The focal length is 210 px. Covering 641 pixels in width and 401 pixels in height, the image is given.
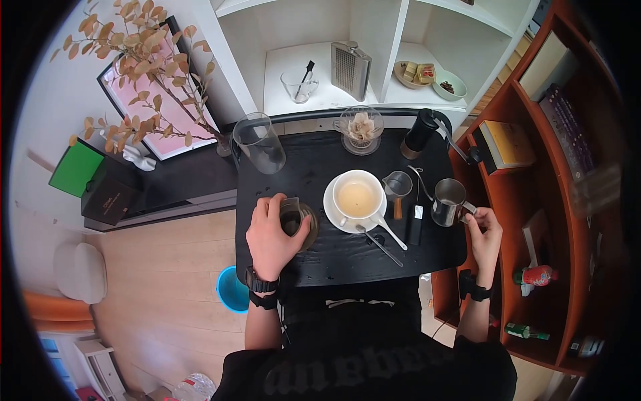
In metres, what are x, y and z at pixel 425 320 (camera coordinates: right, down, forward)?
(0.615, 0.712, 0.973)

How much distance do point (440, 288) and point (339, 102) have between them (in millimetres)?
1151

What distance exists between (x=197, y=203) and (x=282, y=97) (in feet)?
2.837

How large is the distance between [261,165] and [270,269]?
0.296 m

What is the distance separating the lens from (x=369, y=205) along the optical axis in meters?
0.454

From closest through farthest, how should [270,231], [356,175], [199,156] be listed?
[270,231]
[356,175]
[199,156]

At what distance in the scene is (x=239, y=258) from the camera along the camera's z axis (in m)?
0.461

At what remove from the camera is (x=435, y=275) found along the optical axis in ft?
3.433

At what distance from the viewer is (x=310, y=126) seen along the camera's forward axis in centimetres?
91.9

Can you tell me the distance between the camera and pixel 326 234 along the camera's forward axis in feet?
1.540

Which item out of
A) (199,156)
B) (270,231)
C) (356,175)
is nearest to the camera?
(270,231)

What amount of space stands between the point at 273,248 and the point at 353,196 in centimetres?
21.6

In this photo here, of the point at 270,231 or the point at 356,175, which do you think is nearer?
the point at 270,231

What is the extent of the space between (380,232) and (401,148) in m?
0.229

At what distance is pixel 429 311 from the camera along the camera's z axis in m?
0.996

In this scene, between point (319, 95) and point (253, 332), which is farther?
point (319, 95)

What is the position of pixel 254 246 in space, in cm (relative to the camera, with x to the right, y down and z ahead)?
(-12.2, 7.8, 34.1)

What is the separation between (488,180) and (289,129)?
2.851 feet

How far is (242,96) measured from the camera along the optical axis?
16.69 inches

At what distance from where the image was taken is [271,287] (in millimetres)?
329

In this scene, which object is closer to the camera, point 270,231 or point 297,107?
point 270,231

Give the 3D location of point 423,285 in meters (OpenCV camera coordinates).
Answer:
(0.598, 0.501, 1.056)

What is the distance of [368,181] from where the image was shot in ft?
1.369
